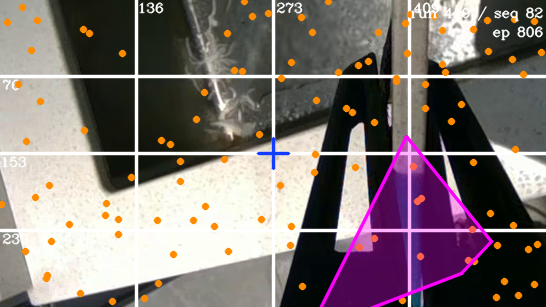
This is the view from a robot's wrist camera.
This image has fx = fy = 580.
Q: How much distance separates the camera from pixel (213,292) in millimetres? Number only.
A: 1665
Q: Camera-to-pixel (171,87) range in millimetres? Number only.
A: 836
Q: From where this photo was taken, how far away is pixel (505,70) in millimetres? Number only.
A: 400
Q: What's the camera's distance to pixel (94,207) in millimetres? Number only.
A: 702
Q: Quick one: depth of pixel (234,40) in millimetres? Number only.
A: 842
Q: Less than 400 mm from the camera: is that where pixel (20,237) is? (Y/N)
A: N.
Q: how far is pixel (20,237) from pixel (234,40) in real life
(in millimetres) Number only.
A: 383
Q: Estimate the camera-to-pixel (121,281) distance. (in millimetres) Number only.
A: 684
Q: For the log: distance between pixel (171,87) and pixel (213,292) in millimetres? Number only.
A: 956
